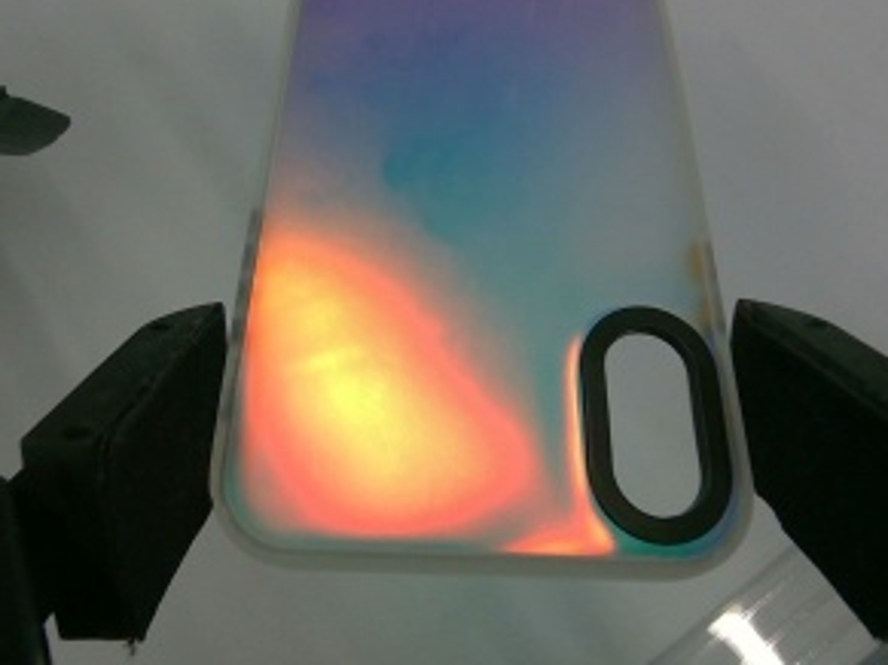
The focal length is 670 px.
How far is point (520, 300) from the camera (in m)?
0.082
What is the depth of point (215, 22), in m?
0.270
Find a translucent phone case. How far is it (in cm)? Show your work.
Location: (480, 242)
Opposite edges: (254, 253), (706, 253)
Apparent size = 706 - 254 = 452 px
Physical size: about 5.9 cm
Depth = focal length * physical size / apparent size = 670 * 5.9 / 452 = 8.7 cm
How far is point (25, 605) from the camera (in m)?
0.050
